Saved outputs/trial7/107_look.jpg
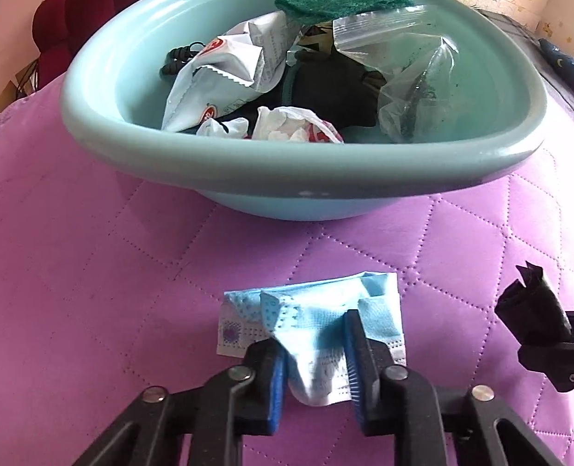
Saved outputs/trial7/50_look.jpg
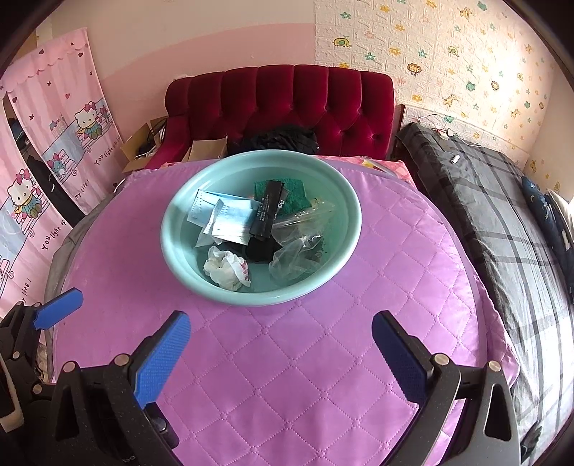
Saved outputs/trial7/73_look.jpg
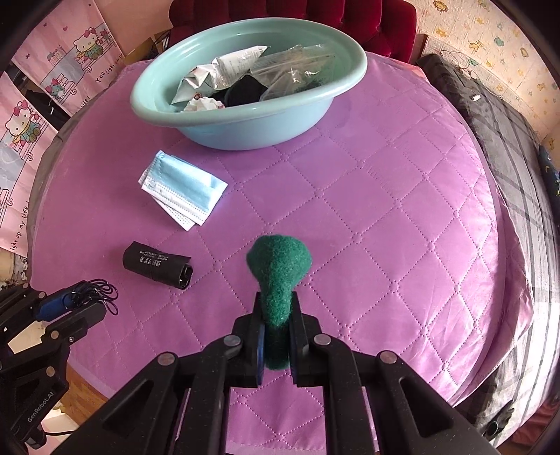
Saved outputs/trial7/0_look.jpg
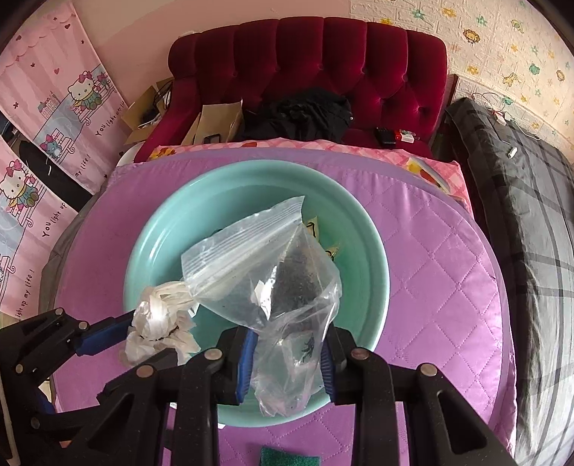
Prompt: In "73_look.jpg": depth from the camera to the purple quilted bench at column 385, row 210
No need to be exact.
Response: I'd estimate 19 centimetres.

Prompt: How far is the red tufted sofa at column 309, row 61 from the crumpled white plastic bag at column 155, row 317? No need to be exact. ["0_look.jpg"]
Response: I get 100 centimetres.

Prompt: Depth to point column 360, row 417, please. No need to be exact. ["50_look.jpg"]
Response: Roughly 20 centimetres.

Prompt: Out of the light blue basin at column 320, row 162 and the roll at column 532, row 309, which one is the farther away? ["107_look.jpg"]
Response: The farther one is the roll.

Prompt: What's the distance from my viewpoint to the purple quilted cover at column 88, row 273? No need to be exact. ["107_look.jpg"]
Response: Roughly 15 centimetres from the viewpoint.

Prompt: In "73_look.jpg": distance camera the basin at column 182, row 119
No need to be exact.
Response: 13 centimetres from the camera.

